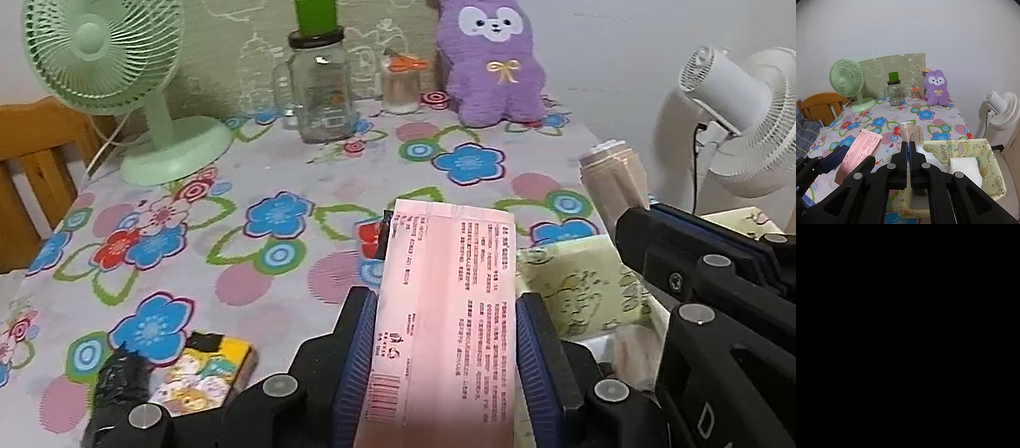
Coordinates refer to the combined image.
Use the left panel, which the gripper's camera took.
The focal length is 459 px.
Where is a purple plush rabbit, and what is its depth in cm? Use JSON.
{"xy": [495, 54], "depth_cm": 58.5}
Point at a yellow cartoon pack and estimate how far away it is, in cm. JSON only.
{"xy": [199, 378], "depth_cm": 25.1}
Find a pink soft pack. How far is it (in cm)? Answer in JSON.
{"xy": [446, 348], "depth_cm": 11.2}
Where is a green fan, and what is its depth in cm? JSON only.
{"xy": [102, 36], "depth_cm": 36.1}
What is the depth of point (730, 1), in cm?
74.0
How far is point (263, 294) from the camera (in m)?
0.354
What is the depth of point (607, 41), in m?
0.743
